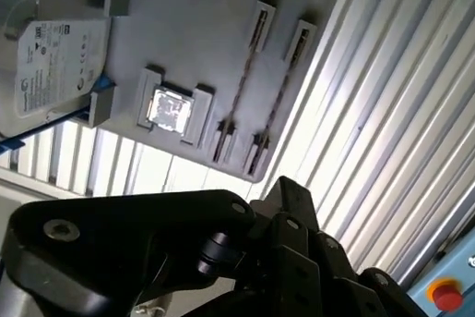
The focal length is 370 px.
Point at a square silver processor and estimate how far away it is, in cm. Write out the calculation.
Position in the image: (171, 108)
Edge pixels: (151, 104), (189, 117)
Span in the image = √((189 - 151)² + (117 - 104)²) = 40 px
True span ≈ 3.6 cm
Distance from the camera = focal length · true span / span in the image = 370 · 3.6 / 40 = 33.3 cm
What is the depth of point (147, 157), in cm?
37.5
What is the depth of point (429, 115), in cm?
34.8
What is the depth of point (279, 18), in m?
0.30
